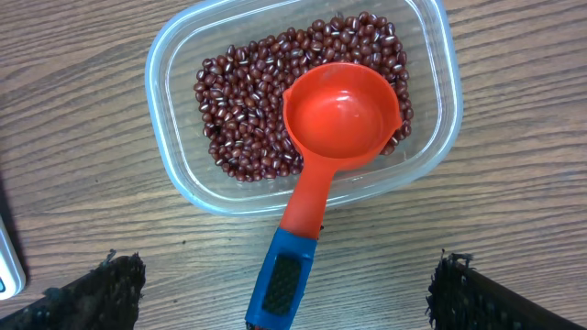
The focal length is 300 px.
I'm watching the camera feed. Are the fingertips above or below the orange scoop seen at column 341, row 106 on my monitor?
below
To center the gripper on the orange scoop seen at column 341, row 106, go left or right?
right
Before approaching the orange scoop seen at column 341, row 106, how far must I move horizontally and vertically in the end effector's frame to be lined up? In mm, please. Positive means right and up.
31, 26
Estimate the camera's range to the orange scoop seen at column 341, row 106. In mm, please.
186
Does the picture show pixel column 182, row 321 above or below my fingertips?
below
